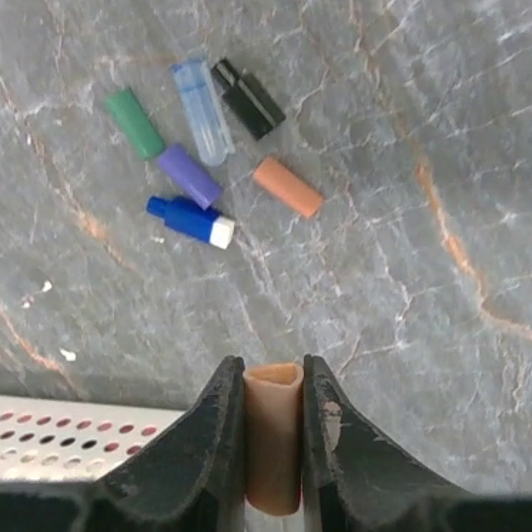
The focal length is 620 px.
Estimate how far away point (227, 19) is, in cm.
23.9
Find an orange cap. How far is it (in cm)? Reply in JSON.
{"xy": [275, 178], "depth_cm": 25.6}
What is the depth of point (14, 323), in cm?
37.0
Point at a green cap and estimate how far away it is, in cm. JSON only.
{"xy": [124, 107], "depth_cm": 26.5}
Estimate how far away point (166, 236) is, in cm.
30.1
